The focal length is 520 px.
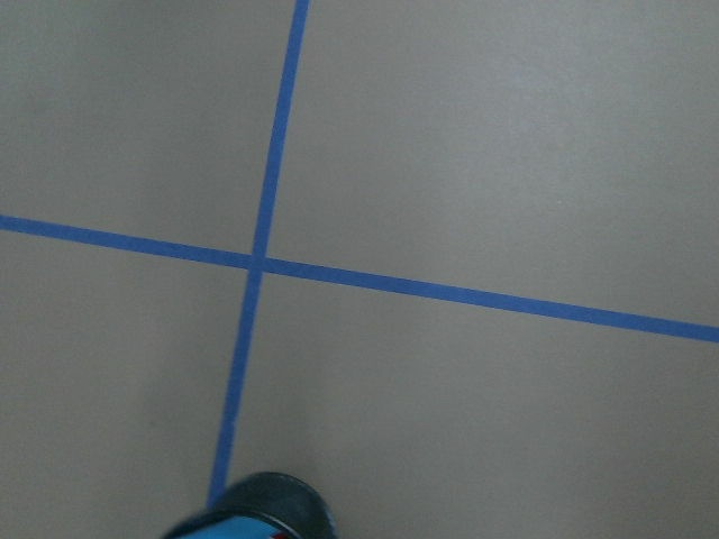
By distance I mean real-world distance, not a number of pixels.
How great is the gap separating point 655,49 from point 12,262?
479mm

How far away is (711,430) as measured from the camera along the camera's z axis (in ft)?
1.075

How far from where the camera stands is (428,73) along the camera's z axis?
1.229 ft

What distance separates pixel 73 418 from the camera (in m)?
0.335

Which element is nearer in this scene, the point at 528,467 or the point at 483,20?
the point at 528,467

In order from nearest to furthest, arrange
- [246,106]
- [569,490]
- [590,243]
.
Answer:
[569,490] → [590,243] → [246,106]

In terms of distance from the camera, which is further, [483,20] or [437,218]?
[483,20]

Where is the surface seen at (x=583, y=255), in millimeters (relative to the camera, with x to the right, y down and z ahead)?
(151, -8, 349)

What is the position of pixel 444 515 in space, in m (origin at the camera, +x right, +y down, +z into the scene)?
(0.052, 0.154, 0.321)

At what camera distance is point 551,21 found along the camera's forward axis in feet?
1.249

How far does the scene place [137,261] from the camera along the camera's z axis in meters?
0.354

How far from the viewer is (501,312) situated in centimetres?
34.3

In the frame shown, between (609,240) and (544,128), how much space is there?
9.0 cm

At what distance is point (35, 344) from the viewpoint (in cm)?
34.4

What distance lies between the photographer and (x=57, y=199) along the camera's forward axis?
362mm

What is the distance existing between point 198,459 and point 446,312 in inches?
7.30

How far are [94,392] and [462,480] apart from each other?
243 mm

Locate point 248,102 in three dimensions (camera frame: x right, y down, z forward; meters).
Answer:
(-0.080, -0.119, 0.373)

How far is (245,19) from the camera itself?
386 millimetres

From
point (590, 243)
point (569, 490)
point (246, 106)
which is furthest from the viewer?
point (246, 106)

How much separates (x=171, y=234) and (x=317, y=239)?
10.1 cm

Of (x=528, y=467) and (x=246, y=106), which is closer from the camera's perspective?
(x=528, y=467)

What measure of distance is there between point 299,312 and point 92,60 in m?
0.244
